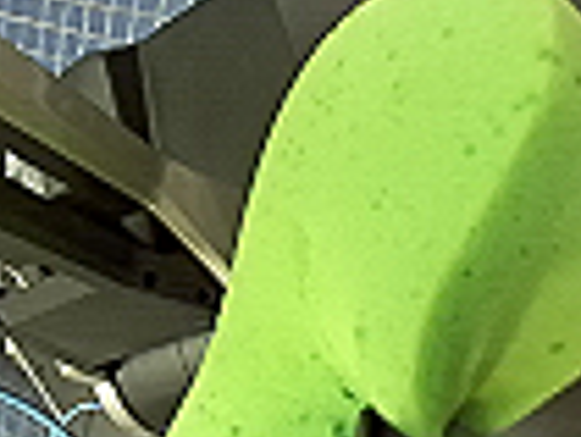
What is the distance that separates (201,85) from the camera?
46.5 centimetres

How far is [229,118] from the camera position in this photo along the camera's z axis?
44.0 centimetres

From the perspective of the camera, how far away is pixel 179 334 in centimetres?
29.3

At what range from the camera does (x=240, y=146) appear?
43.1 centimetres

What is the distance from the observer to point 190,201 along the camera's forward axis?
0.267 m

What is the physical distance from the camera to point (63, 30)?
0.884 metres

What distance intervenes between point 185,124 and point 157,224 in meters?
0.227

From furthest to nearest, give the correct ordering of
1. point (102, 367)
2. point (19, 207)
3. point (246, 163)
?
point (246, 163) → point (102, 367) → point (19, 207)

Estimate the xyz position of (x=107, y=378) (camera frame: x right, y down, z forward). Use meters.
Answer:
(-0.118, 0.104, 0.321)

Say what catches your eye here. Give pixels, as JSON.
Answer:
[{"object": "bright green sponge", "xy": [473, 224]}]

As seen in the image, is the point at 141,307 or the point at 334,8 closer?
the point at 141,307

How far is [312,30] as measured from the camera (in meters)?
0.395

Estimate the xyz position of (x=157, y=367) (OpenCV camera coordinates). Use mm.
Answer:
(-82, 92, 305)

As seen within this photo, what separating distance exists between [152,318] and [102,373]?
8.2 cm

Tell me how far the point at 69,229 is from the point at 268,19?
0.279 meters

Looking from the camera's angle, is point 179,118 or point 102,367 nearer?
point 102,367

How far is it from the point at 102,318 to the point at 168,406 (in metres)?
0.079

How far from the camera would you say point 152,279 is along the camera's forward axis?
0.257 m
